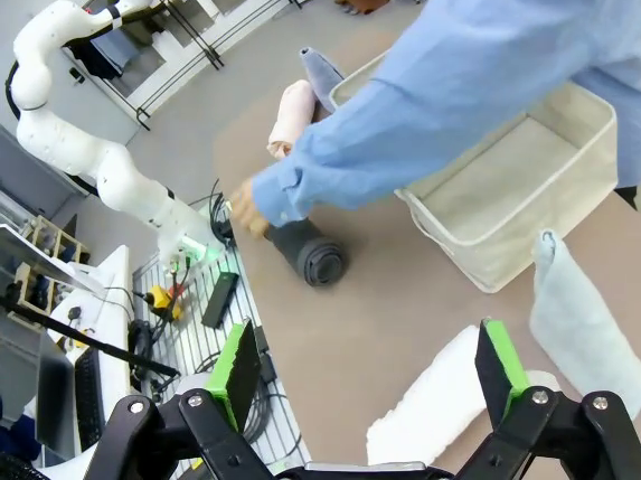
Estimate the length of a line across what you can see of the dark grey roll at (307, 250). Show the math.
True size: about 7.4 cm
Edges: (291, 265), (324, 236)
Size in pixels = sqrt((324 - 291)^2 + (265 - 236)^2) = 44 px
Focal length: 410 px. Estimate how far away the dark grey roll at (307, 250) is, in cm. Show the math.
Distance = focal length * true size / size in pixels = 410 * 7.4 / 44 = 69.0 cm
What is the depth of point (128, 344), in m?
0.98
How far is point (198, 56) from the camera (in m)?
4.16
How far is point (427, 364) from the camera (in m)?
0.53
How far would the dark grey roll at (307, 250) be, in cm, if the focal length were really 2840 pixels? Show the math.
Distance = focal length * true size / size in pixels = 2840 * 7.4 / 44 = 477.6 cm
